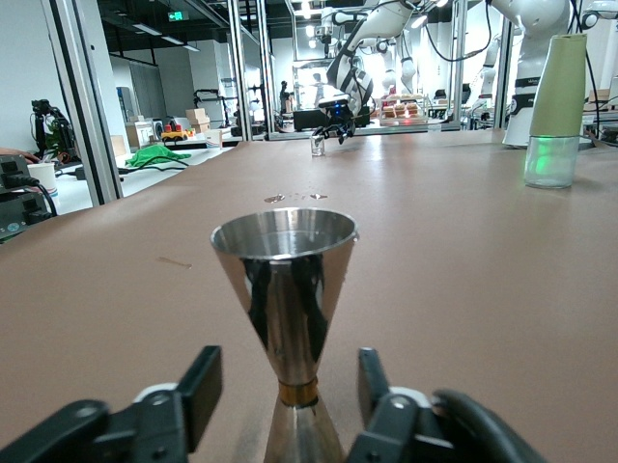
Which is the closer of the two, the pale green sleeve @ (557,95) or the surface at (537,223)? surface at (537,223)
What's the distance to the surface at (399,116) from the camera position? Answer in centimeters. 250.9
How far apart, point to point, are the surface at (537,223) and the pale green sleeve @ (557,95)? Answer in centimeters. 25.1
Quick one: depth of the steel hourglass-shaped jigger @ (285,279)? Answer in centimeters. 10.8
